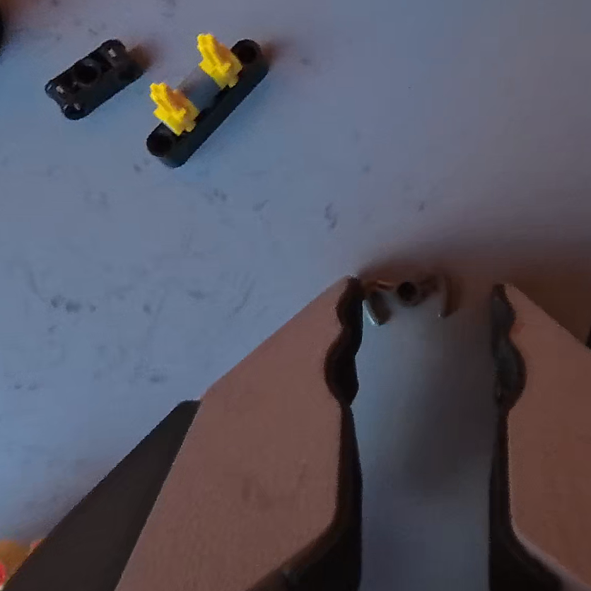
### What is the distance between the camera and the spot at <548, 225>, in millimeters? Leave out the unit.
149

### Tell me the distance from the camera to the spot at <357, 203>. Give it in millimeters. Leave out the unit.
159

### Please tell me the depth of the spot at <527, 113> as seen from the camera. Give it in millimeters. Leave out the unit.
154

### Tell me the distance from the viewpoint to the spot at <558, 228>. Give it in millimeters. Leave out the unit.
148

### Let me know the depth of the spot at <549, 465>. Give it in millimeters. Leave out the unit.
73

